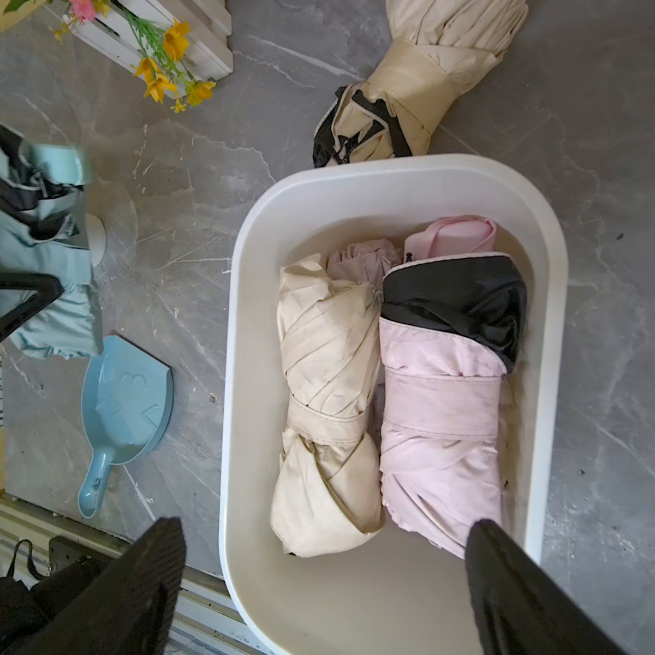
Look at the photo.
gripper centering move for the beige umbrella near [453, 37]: Right 8 cm, up 14 cm.
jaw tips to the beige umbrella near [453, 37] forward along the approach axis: 22 cm.
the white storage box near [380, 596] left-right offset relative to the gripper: Right 4 cm.
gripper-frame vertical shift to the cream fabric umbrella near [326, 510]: Down 10 cm.
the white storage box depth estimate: 23 cm.
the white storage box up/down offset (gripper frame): Down 16 cm.
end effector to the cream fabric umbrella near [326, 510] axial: 9 cm.
